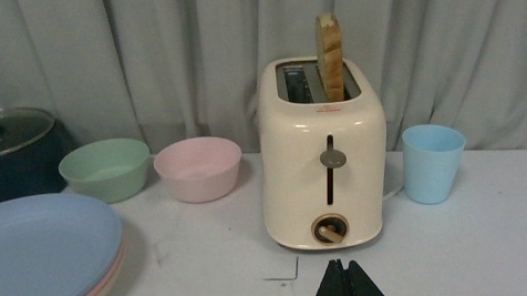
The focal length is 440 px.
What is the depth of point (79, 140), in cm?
67.2
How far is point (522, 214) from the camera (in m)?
0.544
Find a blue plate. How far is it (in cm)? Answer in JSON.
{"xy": [19, 259], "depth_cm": 47.7}
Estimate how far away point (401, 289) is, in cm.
44.0
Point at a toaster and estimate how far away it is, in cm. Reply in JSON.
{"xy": [322, 145], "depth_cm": 41.5}
